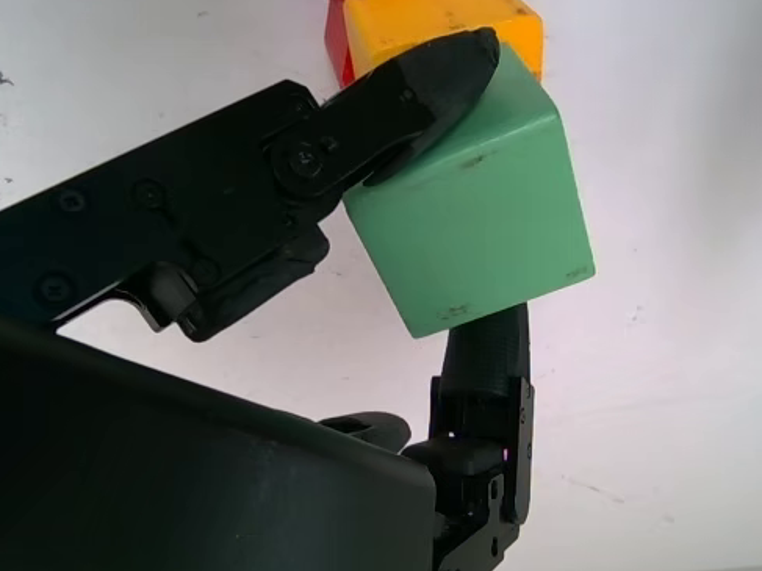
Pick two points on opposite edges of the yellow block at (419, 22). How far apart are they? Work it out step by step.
Real span ~ 5.6 cm
Opposite edges: (346, 22), (541, 23)
Apparent span = sqrt((541 - 346)**2 + (23 - 22)**2) = 195 px
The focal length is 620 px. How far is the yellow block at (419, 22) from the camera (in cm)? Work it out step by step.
Depth = focal length * real span / apparent span = 620 * 5.6 / 195 = 17.8 cm
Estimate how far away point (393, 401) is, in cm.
41.4
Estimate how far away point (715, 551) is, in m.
0.73
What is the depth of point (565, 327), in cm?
39.6
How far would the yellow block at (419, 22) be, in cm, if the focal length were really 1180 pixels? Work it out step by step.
Depth = focal length * real span / apparent span = 1180 * 5.6 / 195 = 33.9 cm
